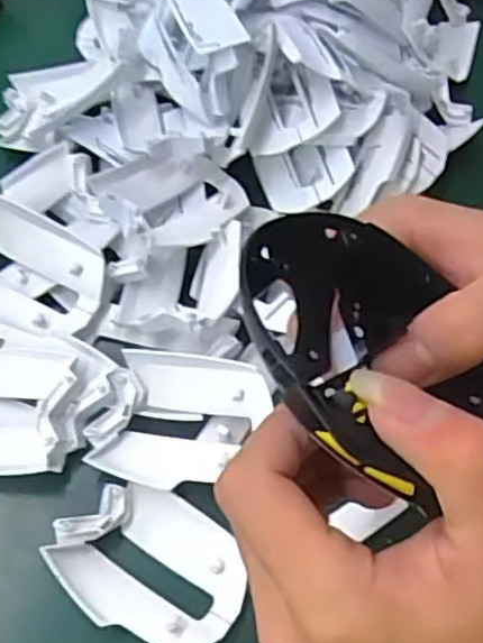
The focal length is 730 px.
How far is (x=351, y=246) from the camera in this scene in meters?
0.222

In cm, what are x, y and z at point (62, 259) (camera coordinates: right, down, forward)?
(-8.9, -3.1, 37.1)

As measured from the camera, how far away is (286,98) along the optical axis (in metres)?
0.402

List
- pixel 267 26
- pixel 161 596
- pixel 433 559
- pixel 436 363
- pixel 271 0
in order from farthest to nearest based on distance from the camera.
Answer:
pixel 271 0 → pixel 267 26 → pixel 161 596 → pixel 436 363 → pixel 433 559

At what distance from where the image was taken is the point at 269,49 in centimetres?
38.1

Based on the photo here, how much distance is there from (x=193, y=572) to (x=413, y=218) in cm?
18.2

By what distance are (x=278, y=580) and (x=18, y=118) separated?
32.6 cm

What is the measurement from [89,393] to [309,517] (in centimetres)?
17.3

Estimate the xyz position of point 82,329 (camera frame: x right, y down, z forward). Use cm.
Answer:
(-7.7, 0.4, 36.1)

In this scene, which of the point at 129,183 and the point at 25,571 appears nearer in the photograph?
the point at 25,571

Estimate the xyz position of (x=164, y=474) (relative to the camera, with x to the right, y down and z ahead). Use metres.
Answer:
(-0.034, 0.069, 0.331)

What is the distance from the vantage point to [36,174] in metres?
0.386

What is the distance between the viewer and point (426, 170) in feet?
1.356

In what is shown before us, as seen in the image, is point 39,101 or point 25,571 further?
point 39,101

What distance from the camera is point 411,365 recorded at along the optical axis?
0.218 meters

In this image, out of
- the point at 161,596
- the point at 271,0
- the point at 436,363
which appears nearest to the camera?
the point at 436,363

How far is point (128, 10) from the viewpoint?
17.90 inches

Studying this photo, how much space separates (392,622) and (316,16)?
0.356 m

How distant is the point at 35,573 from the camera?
1.058 feet

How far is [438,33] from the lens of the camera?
473mm

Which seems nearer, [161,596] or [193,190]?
[161,596]

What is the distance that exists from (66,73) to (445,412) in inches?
13.62

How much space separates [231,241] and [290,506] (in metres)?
0.213
